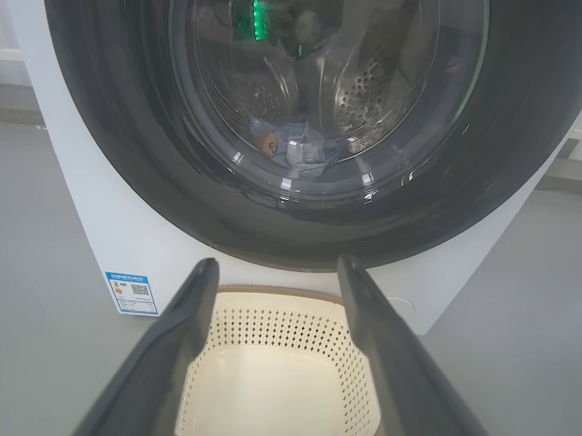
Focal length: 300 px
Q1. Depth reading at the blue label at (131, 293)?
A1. ~18.1 inches.

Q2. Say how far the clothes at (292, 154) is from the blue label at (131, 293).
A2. ~12.8 inches.

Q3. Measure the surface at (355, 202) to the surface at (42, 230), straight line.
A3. ~25.6 inches.

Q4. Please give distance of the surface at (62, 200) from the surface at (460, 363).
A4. ~34.3 inches.

